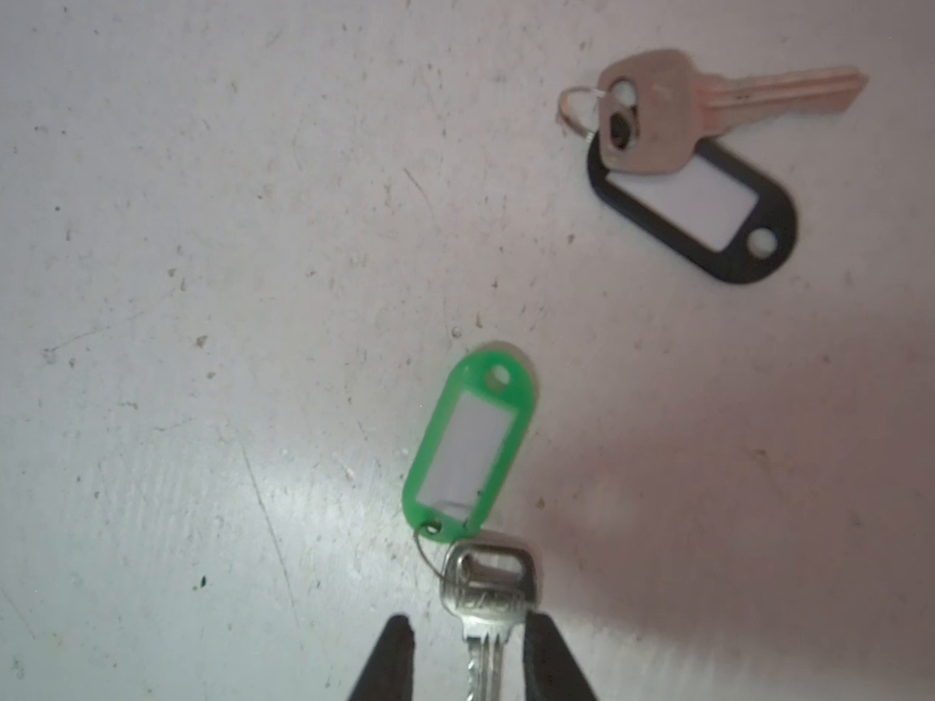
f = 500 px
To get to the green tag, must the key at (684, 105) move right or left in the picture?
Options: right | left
left
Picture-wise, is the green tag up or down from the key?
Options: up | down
down
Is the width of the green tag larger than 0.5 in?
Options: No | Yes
Yes
